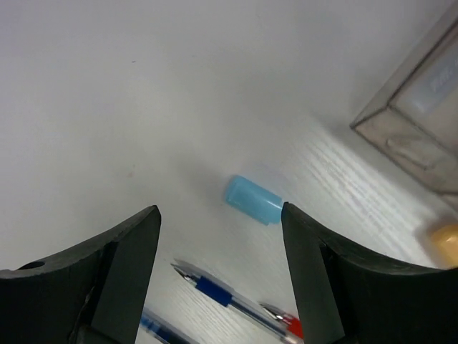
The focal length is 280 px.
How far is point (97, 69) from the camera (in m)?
0.231
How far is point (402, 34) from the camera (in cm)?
21.2
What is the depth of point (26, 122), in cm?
23.5
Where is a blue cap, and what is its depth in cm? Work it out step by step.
Position in the image: (255, 201)
Edges: (248, 214), (262, 188)
Apparent size = √((262 - 248)² + (214 - 188)²) = 30 px
Actual size ≈ 2.3 cm
Distance = focal length · actual size / apparent size = 280 · 2.3 / 30 = 21.5 cm
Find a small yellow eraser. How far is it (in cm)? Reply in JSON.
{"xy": [444, 238], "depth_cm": 19.5}
